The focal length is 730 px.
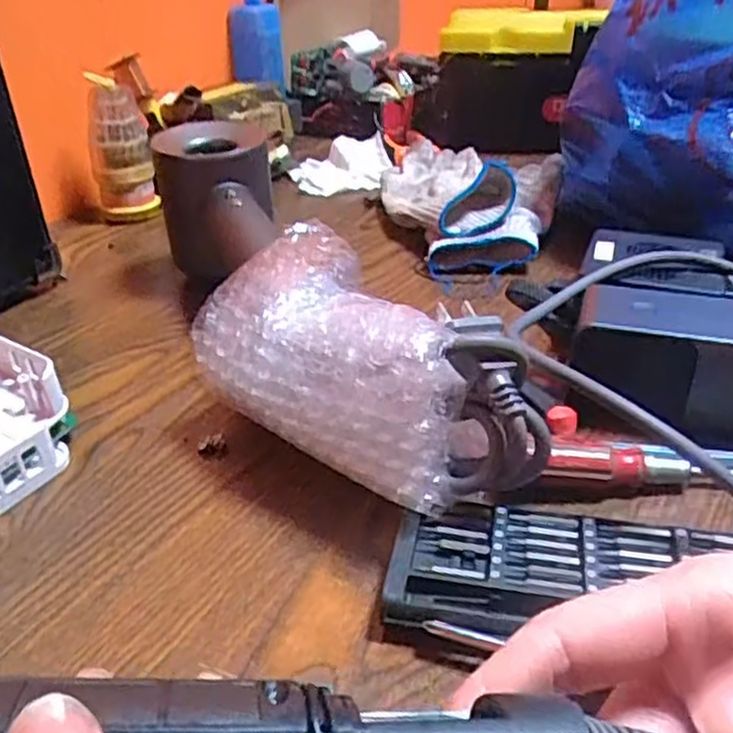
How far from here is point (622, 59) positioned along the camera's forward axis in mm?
481

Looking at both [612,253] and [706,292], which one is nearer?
[706,292]

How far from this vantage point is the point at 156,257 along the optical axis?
0.577 metres

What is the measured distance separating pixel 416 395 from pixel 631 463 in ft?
0.381

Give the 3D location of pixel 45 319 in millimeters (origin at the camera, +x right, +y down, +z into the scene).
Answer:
(-214, -31, 485)

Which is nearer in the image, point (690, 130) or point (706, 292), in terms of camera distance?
point (706, 292)

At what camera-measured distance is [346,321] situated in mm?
295

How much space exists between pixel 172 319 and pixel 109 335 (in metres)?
0.041

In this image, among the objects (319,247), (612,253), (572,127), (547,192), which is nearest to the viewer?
(319,247)

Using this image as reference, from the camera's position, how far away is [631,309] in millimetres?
359

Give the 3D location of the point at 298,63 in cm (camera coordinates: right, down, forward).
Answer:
(-7.6, -33.9, 81.6)

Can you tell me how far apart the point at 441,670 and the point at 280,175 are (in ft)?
1.751

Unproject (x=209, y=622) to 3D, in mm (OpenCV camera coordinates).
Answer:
(-59, 96, 275)

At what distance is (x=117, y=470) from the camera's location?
35.2cm

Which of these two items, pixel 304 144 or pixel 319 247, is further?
pixel 304 144

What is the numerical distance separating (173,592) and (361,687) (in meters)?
0.085

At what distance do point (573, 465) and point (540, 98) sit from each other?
0.531 meters

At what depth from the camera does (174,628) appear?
0.272 metres

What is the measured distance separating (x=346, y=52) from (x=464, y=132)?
163mm

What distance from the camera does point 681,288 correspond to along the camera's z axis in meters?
0.392

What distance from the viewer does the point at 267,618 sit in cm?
27.7

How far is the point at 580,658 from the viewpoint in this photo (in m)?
0.156

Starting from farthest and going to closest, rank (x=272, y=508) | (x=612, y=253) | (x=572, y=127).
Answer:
(x=572, y=127) > (x=612, y=253) > (x=272, y=508)
